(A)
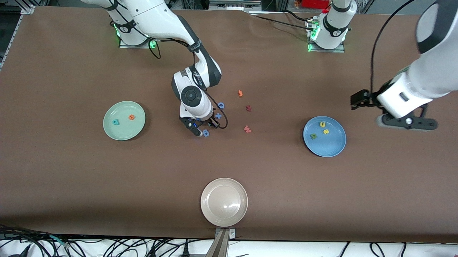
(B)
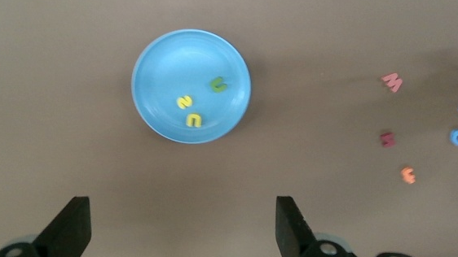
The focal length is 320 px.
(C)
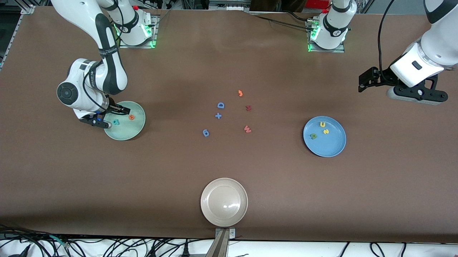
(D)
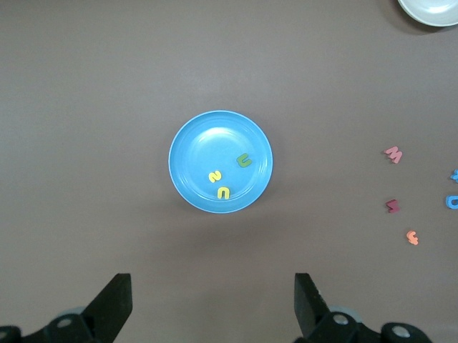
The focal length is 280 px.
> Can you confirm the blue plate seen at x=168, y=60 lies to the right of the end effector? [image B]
no
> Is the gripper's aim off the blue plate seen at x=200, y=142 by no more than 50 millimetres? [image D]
no
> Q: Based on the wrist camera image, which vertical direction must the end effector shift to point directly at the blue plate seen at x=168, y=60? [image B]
up
